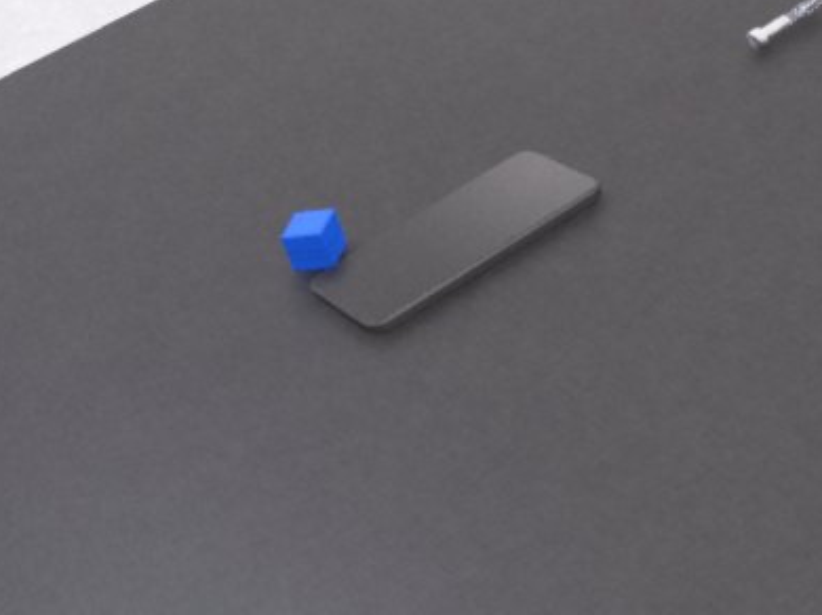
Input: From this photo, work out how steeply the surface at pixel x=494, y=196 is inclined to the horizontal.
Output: 0°
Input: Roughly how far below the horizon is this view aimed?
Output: 32°
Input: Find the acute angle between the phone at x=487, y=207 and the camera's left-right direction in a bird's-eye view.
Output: 33°
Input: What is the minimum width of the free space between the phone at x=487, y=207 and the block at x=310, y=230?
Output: 7 millimetres
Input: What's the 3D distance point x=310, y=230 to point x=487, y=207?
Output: 99 millimetres
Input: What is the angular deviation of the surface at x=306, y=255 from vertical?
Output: 0°
